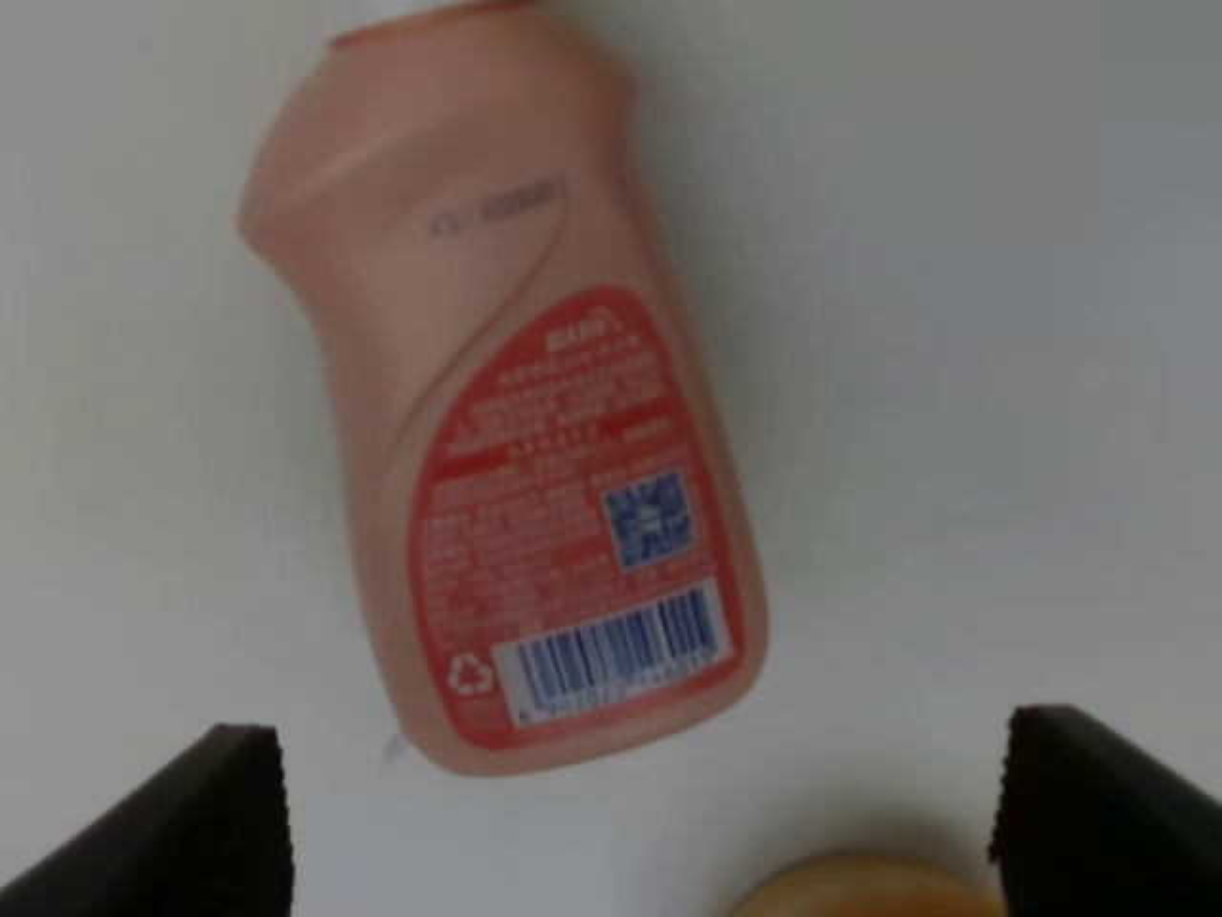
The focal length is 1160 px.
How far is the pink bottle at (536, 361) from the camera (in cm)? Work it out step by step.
Real size ≈ 4.5 cm
Edge pixels: (337, 414), (688, 322)
Size in the image = sqrt((688 - 337)^2 + (414 - 322)^2) = 363 px
Depth = focal length * real size / size in the image = 1160 * 4.5 / 363 = 14.4 cm
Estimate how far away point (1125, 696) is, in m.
0.210
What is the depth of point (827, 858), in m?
0.210
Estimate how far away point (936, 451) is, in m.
0.192
